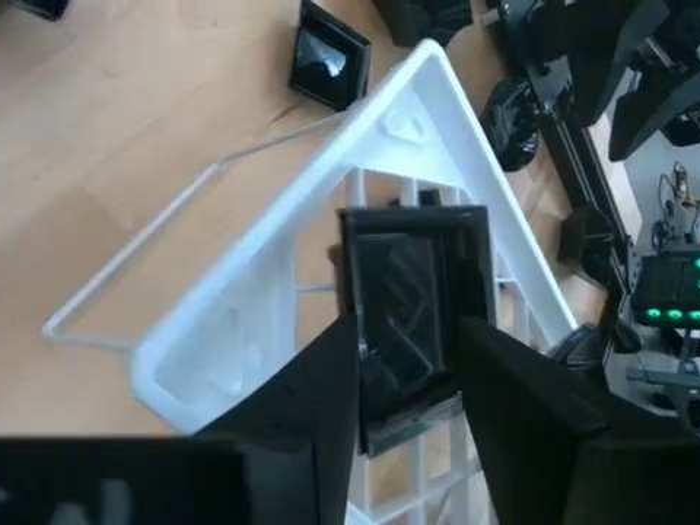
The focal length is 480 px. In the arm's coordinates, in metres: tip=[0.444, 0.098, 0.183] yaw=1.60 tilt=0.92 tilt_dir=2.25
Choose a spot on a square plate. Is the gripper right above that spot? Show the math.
Square plate: pixel (404, 324)
Where the gripper would land: (120, 334)
Gap right in the picture ≈ 0.014 m
Gap up in the picture ≈ 0.005 m
Picture right, in the arm's axes = (cos(yaw), sin(yaw)) = (cos(1.60), sin(1.60)) = (-0.029, 1.000)
Picture up, in the arm's axes = (-sin(yaw), cos(yaw)) = (-1.000, -0.029)
Move = gap right × picture right + gap up × picture up = 0.014 × (-0.029, 1.000) + 0.005 × (-1.000, -0.029) = (-0.005, 0.014) m
New position = tip + move = (0.444, 0.098) + (-0.005, 0.014) = (0.439, 0.112) m
Length of the move = √((-0.005)² + 0.014²) = 0.015 m
Lined up (within 0.02 m)? 0.015 < 0.02, so yes
